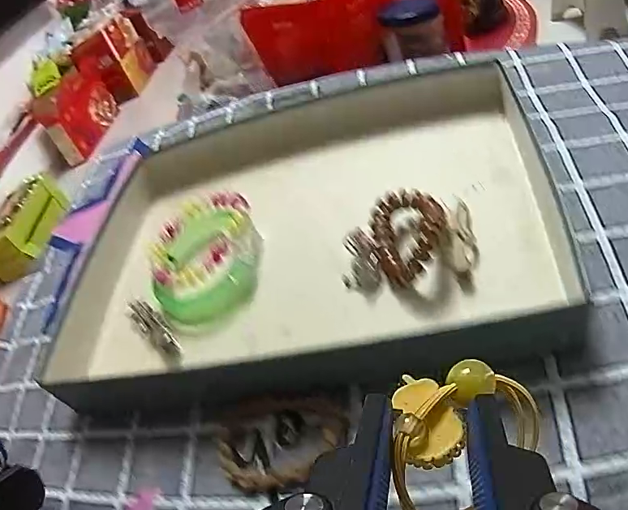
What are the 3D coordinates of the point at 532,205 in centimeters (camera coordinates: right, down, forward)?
(11.7, -2.8, 25.1)

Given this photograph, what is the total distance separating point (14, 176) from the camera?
186.7cm

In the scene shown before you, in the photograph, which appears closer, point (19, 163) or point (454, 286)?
point (454, 286)

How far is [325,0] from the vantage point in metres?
0.636

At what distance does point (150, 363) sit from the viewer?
0.913 feet

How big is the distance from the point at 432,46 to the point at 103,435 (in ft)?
2.157

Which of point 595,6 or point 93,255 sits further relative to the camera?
point 595,6

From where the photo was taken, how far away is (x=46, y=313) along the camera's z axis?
0.366 meters

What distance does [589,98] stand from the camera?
300 mm

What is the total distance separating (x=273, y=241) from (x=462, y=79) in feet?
0.549

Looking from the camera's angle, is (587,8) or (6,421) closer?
(6,421)

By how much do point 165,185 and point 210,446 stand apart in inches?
9.44

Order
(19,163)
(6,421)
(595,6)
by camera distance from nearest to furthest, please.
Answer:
(6,421) → (595,6) → (19,163)

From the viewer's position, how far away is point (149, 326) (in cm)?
29.3

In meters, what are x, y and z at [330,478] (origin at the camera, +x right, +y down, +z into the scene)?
(0.002, 0.040, 0.083)

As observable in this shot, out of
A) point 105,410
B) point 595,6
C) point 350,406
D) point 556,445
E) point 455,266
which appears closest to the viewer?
point 556,445

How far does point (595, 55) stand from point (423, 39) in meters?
0.378

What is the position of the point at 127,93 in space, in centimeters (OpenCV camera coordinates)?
(-101.8, -84.5, 243.3)

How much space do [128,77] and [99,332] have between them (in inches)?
95.65

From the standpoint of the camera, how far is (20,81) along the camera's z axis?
2.299 m

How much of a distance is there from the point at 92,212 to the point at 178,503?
1.033 feet

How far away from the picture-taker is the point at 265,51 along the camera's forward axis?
0.759 m

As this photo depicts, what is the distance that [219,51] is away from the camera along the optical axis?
0.833m
